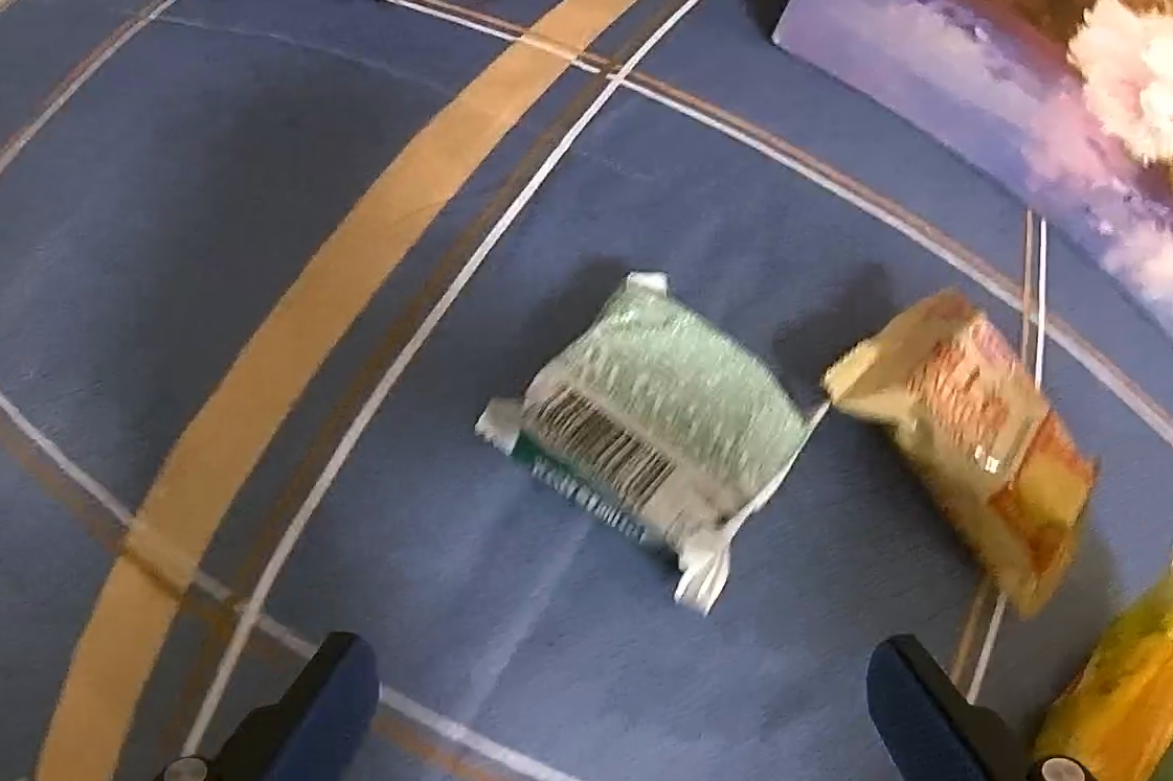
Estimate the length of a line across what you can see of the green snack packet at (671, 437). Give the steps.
True size ≈ 6.0 cm
Opposite edges: (565, 348), (756, 510)
Size in pixels = sqrt((756 - 565)^2 + (510 - 348)^2) = 250 px
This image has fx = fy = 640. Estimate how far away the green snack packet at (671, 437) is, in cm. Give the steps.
Distance = focal length * true size / size in pixels = 640 * 6.0 / 250 = 15.4 cm
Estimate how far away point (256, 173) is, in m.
0.177
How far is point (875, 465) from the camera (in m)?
0.188
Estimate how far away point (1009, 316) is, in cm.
22.3
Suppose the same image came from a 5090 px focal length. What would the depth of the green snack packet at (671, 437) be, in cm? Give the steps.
Distance = focal length * true size / size in pixels = 5090 * 6.0 / 250 = 122.2 cm
